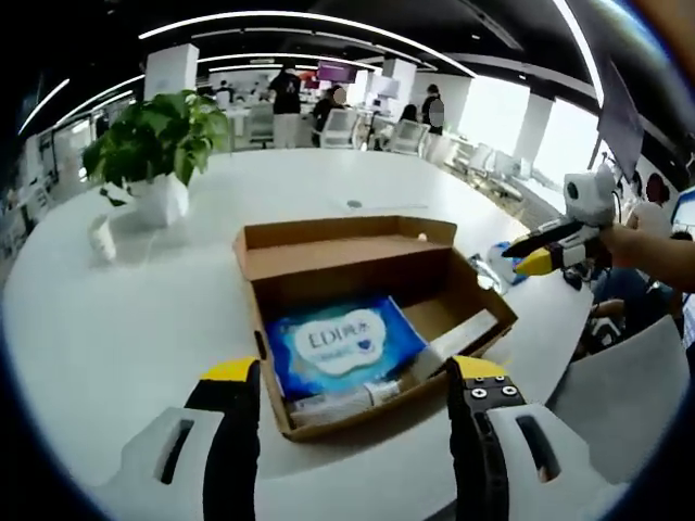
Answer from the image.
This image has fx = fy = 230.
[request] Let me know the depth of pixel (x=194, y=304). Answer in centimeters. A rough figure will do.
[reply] about 27 centimeters
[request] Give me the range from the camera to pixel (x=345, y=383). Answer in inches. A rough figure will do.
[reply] about 8 inches
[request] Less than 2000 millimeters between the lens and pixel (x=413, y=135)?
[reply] no
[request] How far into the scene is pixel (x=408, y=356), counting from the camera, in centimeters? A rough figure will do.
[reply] about 25 centimeters
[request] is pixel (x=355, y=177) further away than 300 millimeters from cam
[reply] yes
